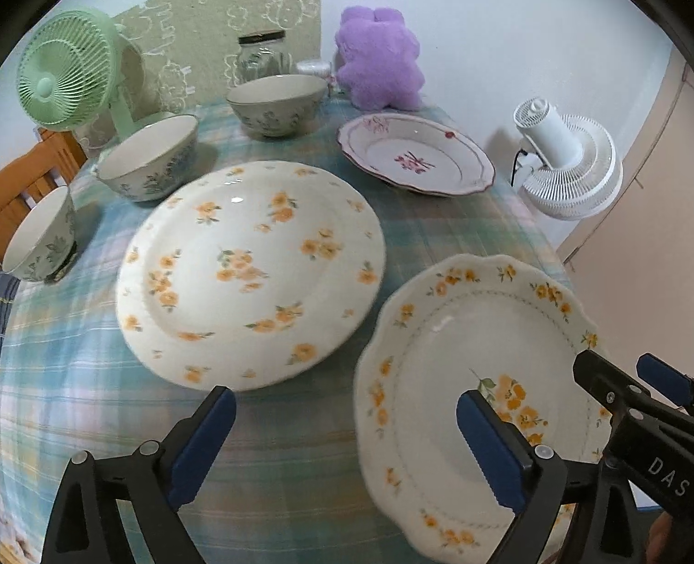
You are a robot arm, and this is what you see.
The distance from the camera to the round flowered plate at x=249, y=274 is 20.7 centimetres.
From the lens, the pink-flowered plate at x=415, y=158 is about 31.0 centimetres away.
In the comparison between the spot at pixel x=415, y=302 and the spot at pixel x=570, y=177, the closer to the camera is the spot at pixel x=415, y=302.
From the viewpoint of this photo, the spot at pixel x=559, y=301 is 18.3 centimetres away.
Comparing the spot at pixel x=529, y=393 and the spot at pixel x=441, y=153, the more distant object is the spot at pixel x=441, y=153.
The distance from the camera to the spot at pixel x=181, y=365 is 13.8 centimetres.
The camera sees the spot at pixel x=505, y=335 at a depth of 19.2 centimetres.
